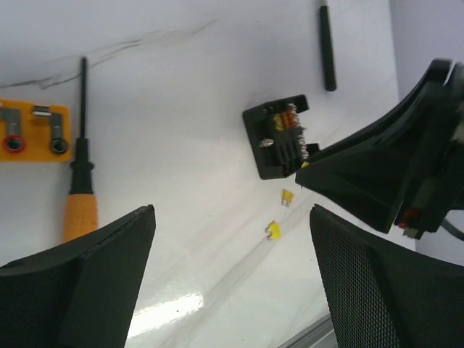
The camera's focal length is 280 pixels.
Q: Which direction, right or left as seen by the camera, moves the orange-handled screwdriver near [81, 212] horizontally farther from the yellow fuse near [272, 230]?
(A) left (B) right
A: (A) left
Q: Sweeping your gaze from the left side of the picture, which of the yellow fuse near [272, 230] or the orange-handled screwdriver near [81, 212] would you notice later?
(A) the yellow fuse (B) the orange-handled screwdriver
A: (A) the yellow fuse
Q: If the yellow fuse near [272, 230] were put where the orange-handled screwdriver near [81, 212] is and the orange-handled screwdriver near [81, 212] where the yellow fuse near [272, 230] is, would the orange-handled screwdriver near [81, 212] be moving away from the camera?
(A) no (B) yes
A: (B) yes
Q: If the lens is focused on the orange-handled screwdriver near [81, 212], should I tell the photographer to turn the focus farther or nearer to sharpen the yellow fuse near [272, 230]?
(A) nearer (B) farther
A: (B) farther
